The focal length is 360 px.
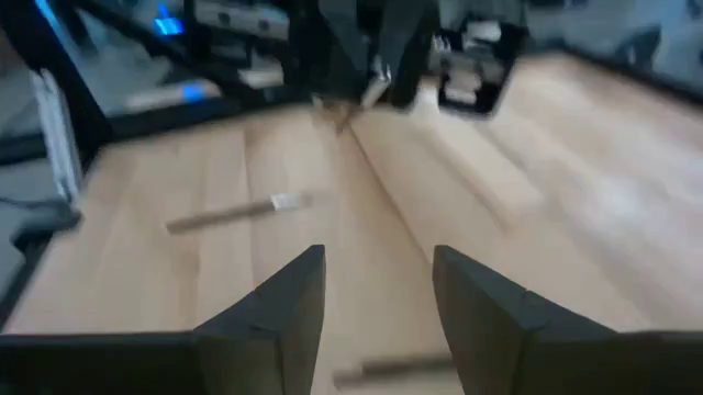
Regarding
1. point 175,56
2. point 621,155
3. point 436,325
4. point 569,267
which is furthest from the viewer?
point 175,56

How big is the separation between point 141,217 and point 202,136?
16.0 centimetres

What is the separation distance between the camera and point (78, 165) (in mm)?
426

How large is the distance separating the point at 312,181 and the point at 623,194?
292 millimetres

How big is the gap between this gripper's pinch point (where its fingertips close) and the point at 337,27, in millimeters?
94

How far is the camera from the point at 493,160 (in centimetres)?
37.5

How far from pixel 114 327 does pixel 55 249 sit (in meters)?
0.137

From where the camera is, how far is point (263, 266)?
296 mm

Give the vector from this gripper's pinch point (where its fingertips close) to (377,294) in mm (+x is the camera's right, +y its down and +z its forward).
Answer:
(11, 52, 155)

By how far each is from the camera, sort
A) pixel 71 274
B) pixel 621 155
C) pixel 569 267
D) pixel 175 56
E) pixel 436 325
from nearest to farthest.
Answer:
pixel 436 325
pixel 569 267
pixel 71 274
pixel 621 155
pixel 175 56

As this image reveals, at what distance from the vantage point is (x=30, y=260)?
0.330 meters

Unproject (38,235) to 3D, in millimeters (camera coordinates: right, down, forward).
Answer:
(-308, 36, 353)

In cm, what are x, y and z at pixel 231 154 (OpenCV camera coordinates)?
(-14.4, -5.6, 43.9)

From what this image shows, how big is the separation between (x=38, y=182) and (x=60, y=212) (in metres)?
0.107

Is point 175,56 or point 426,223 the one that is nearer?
point 426,223

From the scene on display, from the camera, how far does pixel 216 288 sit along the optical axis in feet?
0.931

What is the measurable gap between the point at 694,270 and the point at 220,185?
41.5 centimetres

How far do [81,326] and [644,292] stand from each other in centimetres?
40.8

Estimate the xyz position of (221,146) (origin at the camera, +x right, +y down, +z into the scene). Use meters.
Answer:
(-0.162, -0.068, 0.456)

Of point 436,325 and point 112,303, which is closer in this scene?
point 436,325

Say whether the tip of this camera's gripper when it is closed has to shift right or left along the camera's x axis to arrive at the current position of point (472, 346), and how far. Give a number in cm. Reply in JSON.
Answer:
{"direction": "right", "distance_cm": 1.8}

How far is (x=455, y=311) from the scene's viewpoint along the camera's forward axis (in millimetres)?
89

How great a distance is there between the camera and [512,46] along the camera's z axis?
0.199m

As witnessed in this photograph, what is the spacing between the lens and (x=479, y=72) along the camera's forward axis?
0.206 meters

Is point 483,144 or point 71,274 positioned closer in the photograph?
point 71,274

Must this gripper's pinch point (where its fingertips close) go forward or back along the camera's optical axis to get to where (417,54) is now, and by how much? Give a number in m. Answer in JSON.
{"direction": "forward", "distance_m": 0.071}

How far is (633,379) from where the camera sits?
42 millimetres
